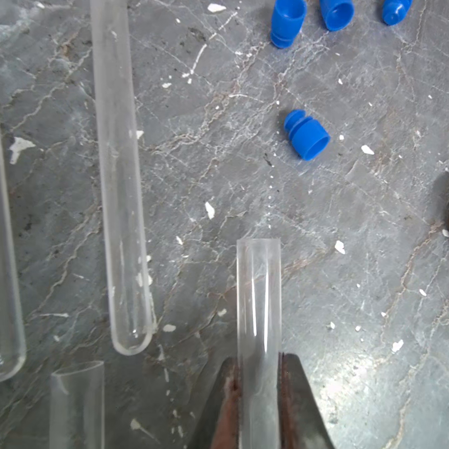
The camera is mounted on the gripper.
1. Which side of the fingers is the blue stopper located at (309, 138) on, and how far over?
My estimate is 22 mm right.
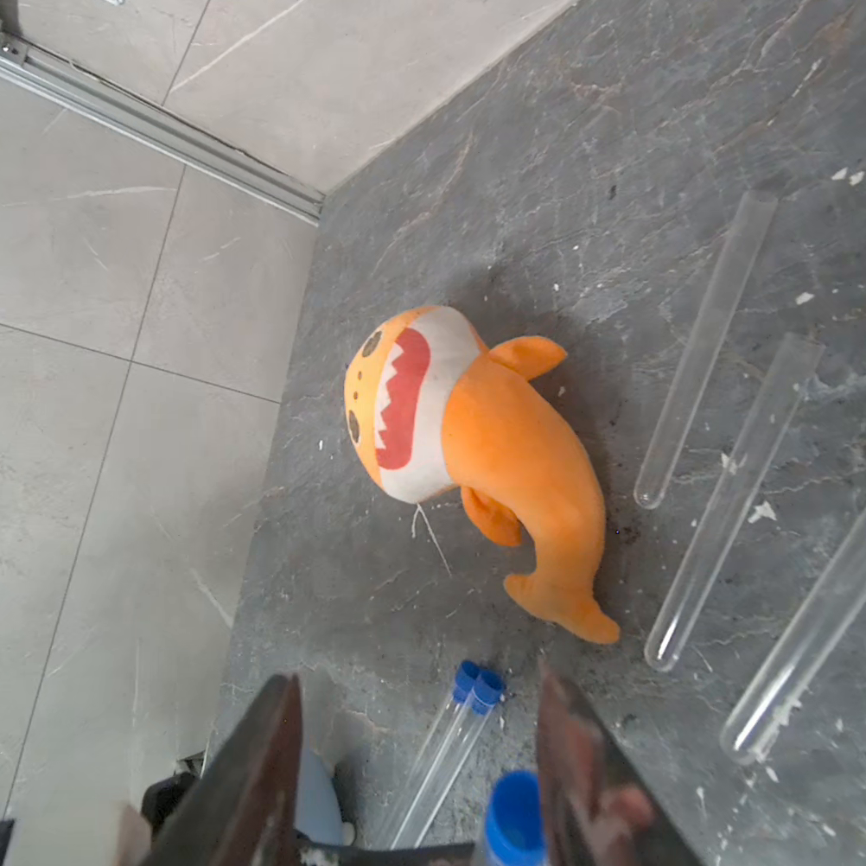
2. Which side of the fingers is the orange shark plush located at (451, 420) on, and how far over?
My estimate is 13 mm right.
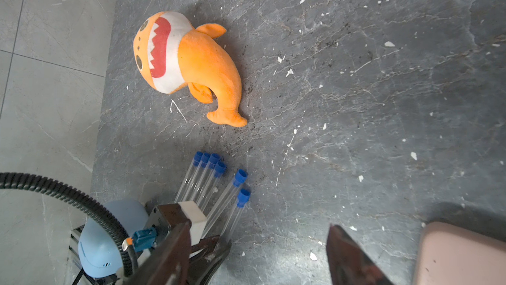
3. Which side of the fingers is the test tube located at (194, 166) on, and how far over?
My estimate is 112 mm left.
